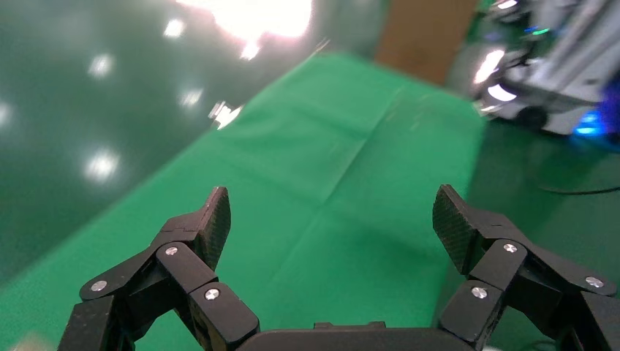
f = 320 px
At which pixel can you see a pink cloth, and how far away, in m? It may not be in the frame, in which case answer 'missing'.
missing
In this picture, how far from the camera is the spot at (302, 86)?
It's about 0.866 metres away.
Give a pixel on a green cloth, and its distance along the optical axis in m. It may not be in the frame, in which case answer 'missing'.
(329, 182), 0.670 metres
